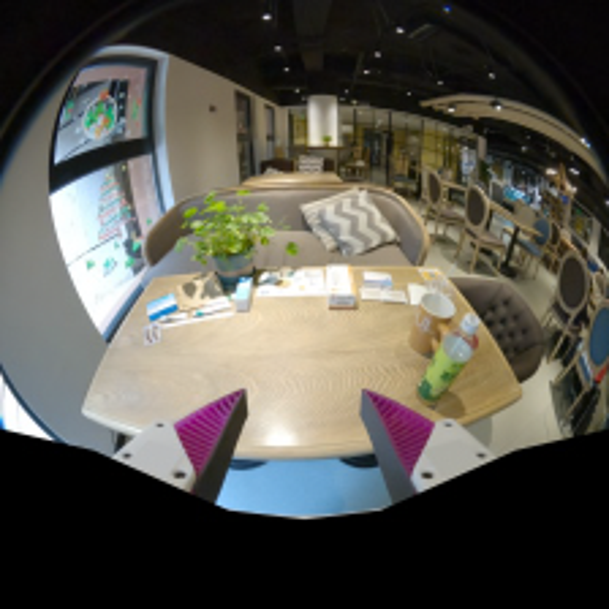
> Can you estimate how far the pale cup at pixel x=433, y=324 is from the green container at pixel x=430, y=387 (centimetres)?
14.1 centimeters.
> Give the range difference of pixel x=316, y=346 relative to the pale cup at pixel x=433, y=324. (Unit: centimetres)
9.3 centimeters.
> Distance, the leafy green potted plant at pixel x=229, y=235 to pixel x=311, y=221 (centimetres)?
97.6 centimeters.
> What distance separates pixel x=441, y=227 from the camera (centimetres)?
344.8 centimeters.
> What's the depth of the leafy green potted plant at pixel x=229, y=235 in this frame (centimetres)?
64.1 centimeters.
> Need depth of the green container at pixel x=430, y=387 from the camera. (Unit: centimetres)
38.8 centimeters.
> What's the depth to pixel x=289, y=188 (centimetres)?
154.3 centimeters.
